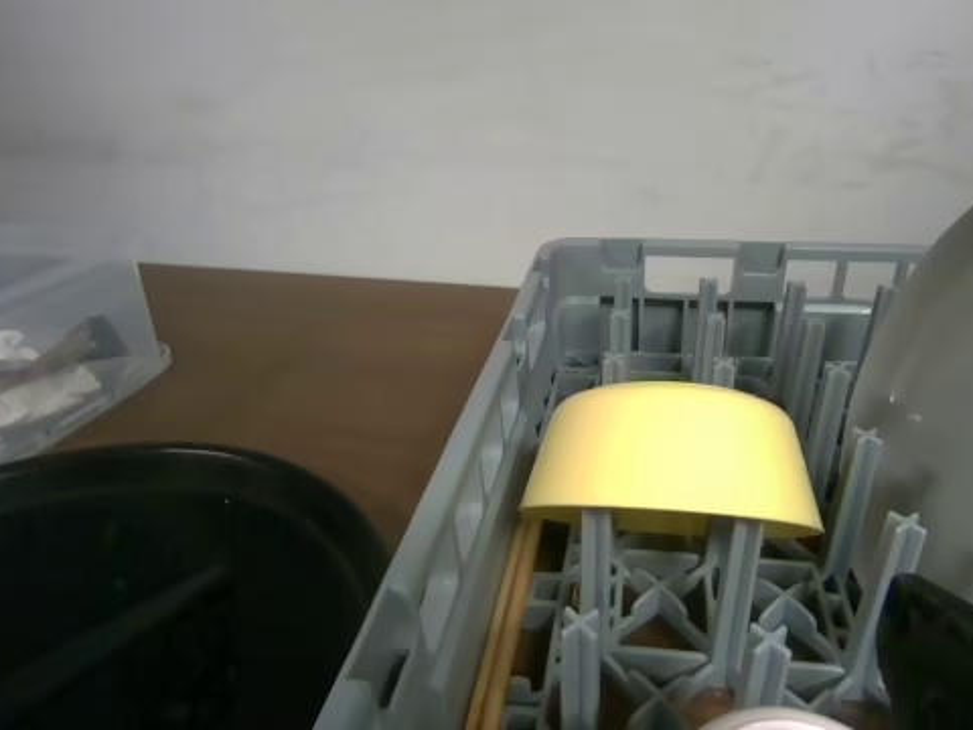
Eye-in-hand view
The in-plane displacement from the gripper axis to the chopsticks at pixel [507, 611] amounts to 23 mm to the left and 143 mm down.
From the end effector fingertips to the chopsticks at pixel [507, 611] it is 202 mm.
